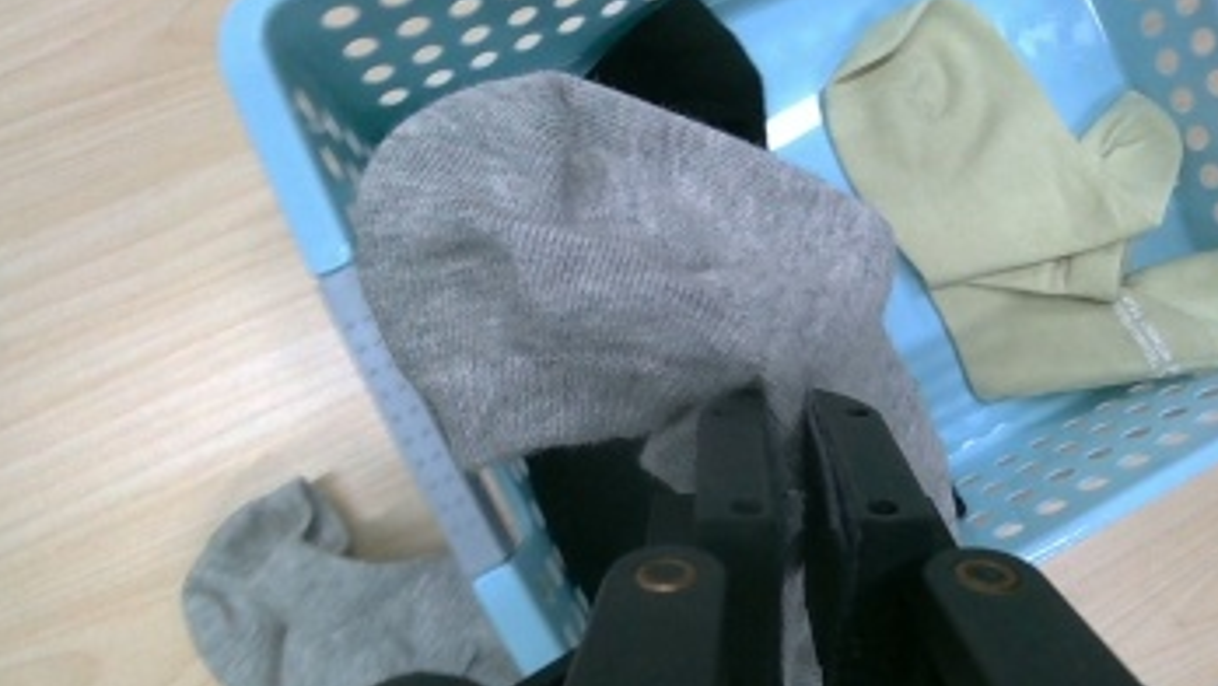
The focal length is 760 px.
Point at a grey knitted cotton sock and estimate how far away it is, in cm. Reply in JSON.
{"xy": [621, 271], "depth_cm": 10.3}
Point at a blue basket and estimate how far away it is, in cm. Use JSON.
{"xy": [341, 54], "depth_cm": 19.9}
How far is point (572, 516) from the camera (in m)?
0.244
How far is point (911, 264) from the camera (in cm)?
27.9
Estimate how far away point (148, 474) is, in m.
0.243
